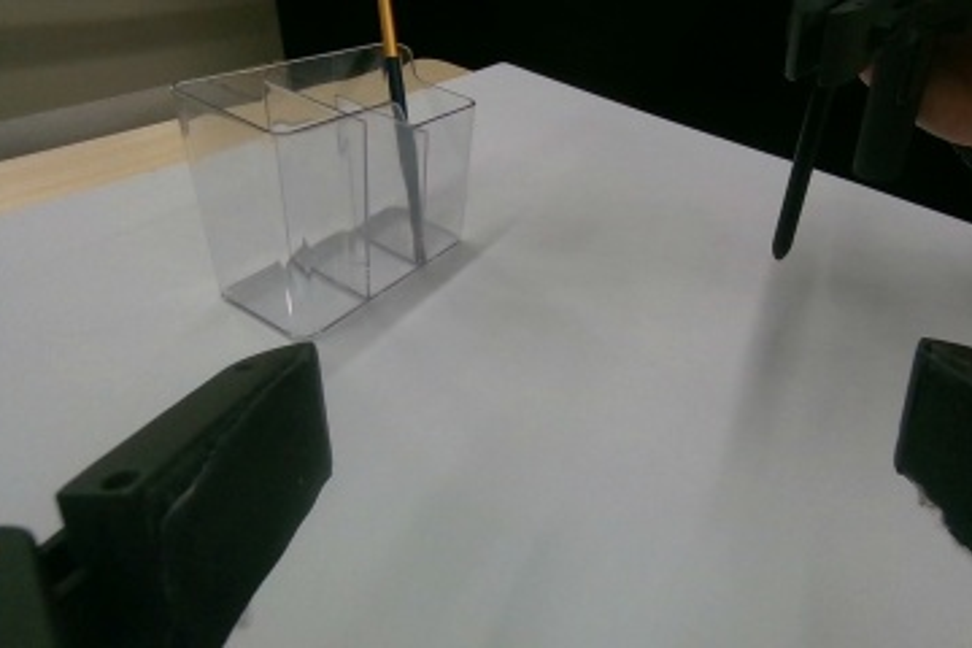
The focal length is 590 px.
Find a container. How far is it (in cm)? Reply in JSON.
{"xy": [317, 203], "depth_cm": 24.0}
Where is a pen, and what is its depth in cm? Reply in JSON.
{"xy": [797, 184], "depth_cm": 22.7}
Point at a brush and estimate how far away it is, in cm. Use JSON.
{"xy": [400, 133], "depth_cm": 26.4}
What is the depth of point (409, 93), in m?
0.319
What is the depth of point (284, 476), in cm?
7.7
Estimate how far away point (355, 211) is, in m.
0.260
